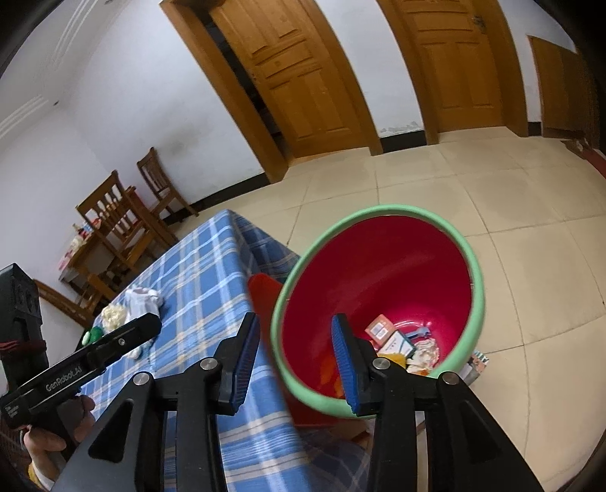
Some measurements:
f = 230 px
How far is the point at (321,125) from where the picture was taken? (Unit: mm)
1782 mm
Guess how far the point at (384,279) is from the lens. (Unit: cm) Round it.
37 cm
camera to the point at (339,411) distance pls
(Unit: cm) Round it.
16 cm
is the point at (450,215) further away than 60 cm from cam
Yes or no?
yes
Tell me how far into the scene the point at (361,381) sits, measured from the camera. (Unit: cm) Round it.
7 cm
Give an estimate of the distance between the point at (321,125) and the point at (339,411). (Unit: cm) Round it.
207 cm
